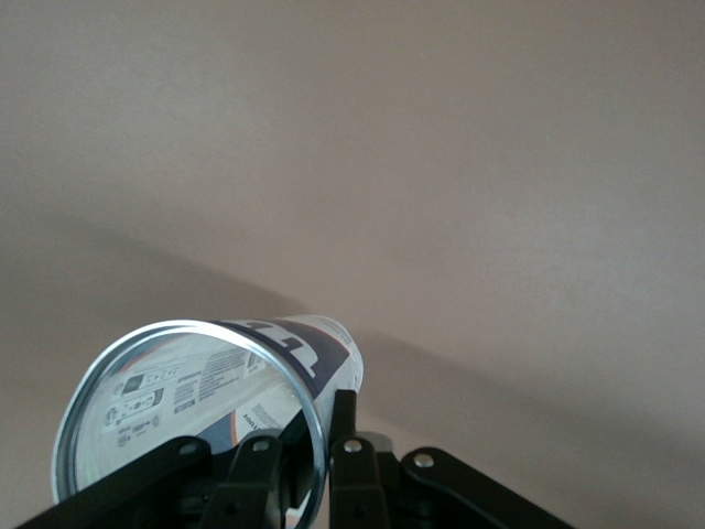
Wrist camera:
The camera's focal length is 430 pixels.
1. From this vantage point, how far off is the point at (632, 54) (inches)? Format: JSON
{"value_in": 14.4}
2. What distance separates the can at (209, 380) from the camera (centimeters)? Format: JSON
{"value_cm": 19.8}
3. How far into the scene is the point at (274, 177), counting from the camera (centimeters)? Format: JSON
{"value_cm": 38.6}
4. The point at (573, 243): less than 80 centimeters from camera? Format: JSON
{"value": true}
